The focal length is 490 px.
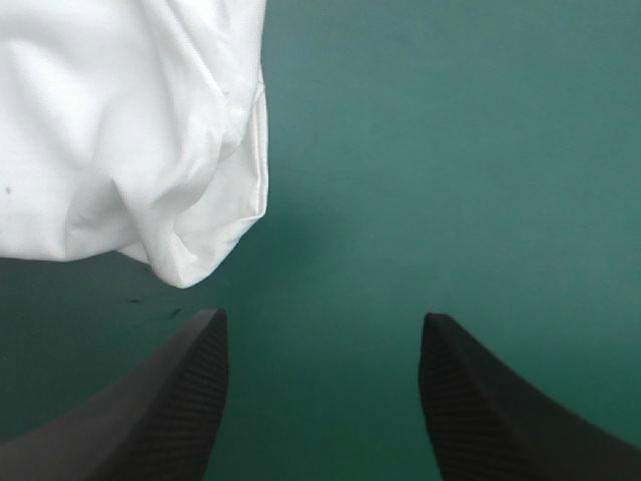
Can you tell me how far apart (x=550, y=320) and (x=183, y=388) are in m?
0.229

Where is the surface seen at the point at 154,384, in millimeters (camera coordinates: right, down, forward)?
(-28, 28, 85)

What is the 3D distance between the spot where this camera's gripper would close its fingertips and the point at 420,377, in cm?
2.4

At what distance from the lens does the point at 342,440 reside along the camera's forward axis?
0.824ft

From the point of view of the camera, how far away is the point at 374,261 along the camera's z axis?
0.245 metres

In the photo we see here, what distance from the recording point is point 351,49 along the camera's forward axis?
23.3cm

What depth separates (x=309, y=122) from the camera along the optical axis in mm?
233

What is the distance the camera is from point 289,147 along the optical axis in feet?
0.763

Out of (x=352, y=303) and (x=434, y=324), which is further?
(x=352, y=303)

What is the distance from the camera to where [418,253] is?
24.8cm

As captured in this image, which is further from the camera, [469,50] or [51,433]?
[469,50]

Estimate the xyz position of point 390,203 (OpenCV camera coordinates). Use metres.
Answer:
(0.035, -0.007, 0.244)

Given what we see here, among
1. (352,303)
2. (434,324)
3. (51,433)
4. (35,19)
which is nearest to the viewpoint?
(51,433)

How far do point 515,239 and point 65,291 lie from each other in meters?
0.218

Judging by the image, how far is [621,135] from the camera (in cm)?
26.1

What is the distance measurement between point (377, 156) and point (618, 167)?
0.131 m

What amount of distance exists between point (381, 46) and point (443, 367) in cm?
17.3

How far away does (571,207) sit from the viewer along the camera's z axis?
0.259m

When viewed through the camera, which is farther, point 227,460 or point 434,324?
point 227,460

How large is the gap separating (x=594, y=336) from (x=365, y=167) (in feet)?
0.514

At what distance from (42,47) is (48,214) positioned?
0.068 m

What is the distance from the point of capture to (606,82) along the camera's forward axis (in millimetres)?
256

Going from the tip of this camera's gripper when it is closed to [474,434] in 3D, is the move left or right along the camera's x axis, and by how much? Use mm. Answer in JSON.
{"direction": "right", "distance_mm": 25}

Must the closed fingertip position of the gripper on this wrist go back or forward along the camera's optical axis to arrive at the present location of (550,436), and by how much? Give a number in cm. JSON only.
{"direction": "back", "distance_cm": 5.2}

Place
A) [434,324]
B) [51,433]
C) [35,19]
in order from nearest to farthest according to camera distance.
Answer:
[51,433] → [434,324] → [35,19]

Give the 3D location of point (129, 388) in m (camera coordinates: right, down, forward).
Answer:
(-0.032, 0.028, 0.083)

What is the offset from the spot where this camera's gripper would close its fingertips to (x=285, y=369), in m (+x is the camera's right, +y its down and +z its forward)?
(-0.018, 0.042, 0.120)
